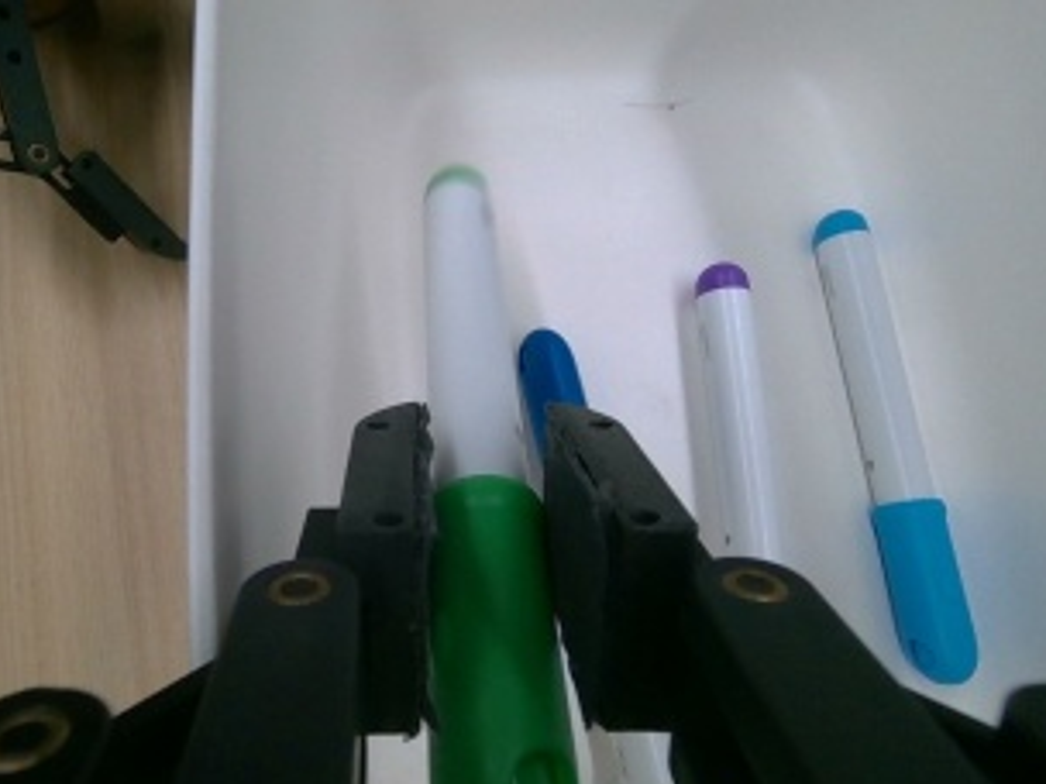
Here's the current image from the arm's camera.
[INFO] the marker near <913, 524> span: 5.2 inches
